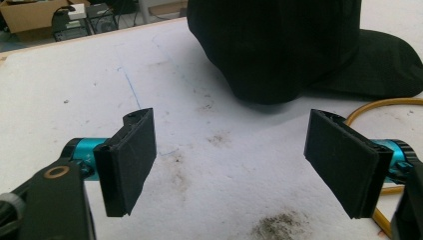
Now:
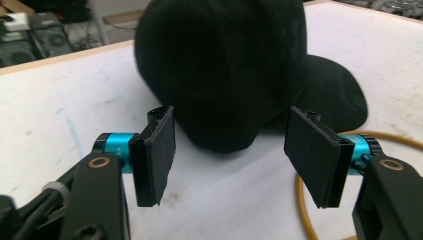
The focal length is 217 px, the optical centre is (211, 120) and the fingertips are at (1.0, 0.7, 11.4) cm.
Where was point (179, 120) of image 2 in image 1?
[224, 72]
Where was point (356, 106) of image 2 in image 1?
[412, 75]
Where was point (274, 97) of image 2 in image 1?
[322, 53]
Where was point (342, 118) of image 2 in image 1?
[395, 85]
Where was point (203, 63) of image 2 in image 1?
[254, 15]
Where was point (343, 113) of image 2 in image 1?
[396, 80]
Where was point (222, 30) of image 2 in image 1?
out of view
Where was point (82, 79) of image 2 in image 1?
[137, 46]
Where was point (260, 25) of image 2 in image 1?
out of view
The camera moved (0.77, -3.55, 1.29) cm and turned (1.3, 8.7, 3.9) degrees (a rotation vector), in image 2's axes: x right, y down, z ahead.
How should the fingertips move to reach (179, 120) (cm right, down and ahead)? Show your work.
Same point in image 1: (224, 72)
Lens distortion: small
Without the rotation = (224, 72) rotated by (-1.3, -8.7, -3.9) degrees = (188, 77)
Disparity in y = 77 - 120 = -43 px
Pixels from centre = 77 - 120 = -43 px
Depth = (focal length * move down - pixels from centre * move ahead) / disparity = (217 * (-3.55) - (-43) * 1.29) / (-43) = (-770.35 - (-55.47)) / (-43) = -714.88 / (-43) = 16.6 cm
Right of the camera = (x - centre x) * depth / focal length = (179 - 211) * 16.6 / 217 = -2.4 cm
Down from the camera = (y - centre y) * depth / focal length = (120 - 120) * 16.6 / 217 = 0.0 cm
From the fingertips = (right, down, depth) - fingertips = (-2.4, 0.0, 16.6) - (1.0, 0.7, 11.4) = (-3.4, -0.7, 5.2) cm
Between the fingers? no
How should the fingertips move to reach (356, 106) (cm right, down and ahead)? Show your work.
Same point in image 1: (412, 75)
Lens distortion: small
Without the rotation = (412, 75) rotated by (-1.3, -8.7, -3.9) degrees = (354, 74)
Disparity in y = 74 - 106 = -32 px
Pixels from centre = 74 - 120 = -46 px
Depth = (focal length * move down - pixels from centre * move ahead) / disparity = (217 * (-3.55) - (-46) * 1.29) / (-32) = (-770.35 - (-59.34)) / (-32) = -711.01 / (-32) = 22.2 cm
Right of the camera ~ 15.0 cm
Down from the camera ~ -1.4 cm
From the fingertips = (right, down, depth) - fingertips = (15.0, -1.4, 22.2) - (1.0, 0.7, 11.4) = (14.0, -2.1, 10.8) cm
Between the fingers? no
